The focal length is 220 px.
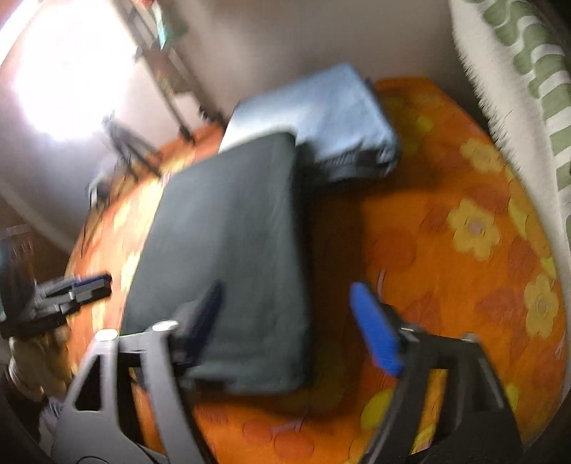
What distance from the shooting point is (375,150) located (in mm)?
193

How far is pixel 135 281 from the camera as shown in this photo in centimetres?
21.8

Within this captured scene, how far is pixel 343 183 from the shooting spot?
0.221m

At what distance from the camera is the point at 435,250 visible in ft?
0.550

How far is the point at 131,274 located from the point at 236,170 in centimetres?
25.1

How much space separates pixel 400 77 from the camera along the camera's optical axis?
1.129 ft

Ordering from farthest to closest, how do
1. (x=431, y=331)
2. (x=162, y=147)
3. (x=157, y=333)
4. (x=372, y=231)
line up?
(x=162, y=147)
(x=372, y=231)
(x=431, y=331)
(x=157, y=333)

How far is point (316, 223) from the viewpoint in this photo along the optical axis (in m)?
0.225

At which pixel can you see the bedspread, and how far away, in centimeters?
[428, 232], 17.8 centimeters

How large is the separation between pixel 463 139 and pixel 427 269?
20.8 cm

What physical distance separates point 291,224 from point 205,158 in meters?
0.180

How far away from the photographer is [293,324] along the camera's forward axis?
132 millimetres

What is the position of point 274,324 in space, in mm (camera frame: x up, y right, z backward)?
(-67, -8, -137)

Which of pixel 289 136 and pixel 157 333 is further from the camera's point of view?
pixel 289 136

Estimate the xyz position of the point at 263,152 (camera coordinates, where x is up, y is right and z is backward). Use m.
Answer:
(0.074, -0.023, -0.218)

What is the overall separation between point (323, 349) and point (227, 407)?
111mm

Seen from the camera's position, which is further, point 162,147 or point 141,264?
point 162,147

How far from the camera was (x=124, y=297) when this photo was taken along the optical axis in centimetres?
26.7
